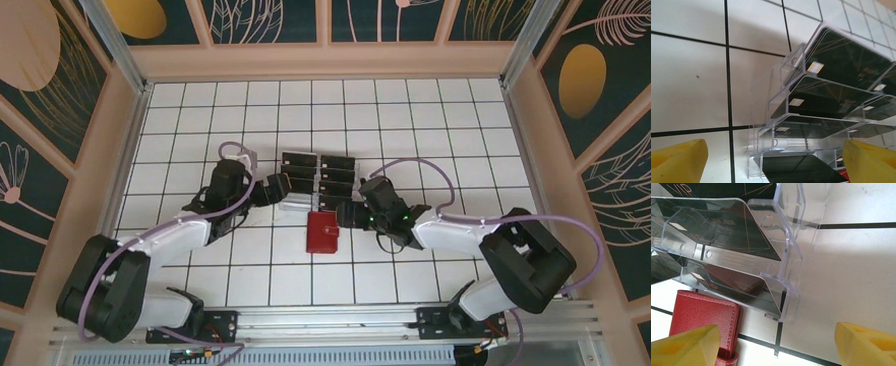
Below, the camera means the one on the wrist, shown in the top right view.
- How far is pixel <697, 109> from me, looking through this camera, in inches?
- 5.9 inches
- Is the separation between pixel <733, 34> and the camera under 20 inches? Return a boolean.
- true
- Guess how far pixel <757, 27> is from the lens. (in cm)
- 22.0 centimetres
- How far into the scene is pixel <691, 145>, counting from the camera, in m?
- 0.081 metres
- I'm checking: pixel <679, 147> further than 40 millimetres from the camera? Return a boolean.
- true
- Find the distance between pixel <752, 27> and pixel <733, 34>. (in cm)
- 3.5 centimetres
